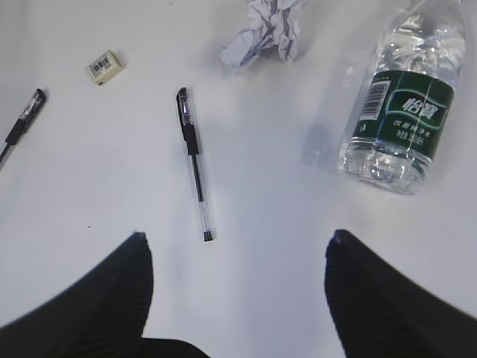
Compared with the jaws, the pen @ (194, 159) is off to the left.
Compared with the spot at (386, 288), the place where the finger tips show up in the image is higher.
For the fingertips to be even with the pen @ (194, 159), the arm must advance 23 cm.
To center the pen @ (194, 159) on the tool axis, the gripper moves 4 cm to the left and 7 cm down.
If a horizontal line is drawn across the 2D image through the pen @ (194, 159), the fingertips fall below it.
